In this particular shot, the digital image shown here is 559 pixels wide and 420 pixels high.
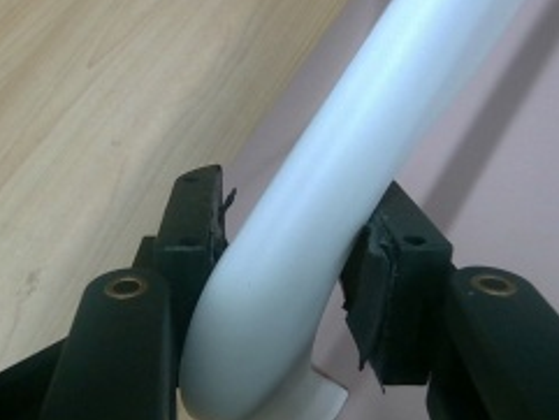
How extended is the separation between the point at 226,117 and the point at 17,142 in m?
0.142

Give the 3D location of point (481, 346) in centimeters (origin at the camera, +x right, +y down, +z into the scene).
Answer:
(2.6, 1.8, 6.7)

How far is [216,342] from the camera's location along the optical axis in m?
0.087

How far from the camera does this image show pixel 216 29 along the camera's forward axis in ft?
1.184

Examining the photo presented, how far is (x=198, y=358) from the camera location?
87mm

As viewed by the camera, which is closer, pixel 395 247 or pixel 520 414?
pixel 520 414

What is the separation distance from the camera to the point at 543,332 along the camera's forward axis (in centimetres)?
6.9

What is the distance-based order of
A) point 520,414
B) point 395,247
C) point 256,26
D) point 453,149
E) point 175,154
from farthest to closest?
1. point 256,26
2. point 175,154
3. point 453,149
4. point 395,247
5. point 520,414

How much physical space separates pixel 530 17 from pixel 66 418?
0.241 meters

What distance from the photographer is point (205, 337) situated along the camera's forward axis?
8.7 cm

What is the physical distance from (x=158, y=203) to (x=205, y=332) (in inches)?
9.90

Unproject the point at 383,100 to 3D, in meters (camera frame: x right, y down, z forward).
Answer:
(0.019, -0.020, 0.093)

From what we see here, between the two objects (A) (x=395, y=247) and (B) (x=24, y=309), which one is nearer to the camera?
(A) (x=395, y=247)

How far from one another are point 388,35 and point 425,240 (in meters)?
0.039

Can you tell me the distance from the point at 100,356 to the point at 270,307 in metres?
0.033

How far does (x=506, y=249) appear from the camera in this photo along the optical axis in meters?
0.210

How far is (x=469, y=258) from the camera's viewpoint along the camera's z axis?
209 millimetres

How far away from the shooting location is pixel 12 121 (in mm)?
333

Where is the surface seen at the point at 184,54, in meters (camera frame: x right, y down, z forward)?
(-0.068, -0.110, 0.355)

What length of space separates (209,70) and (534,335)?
1.046 ft

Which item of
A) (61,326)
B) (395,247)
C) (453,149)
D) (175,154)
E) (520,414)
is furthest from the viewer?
(175,154)

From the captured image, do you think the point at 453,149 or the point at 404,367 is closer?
the point at 404,367

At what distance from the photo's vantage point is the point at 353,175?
92 mm
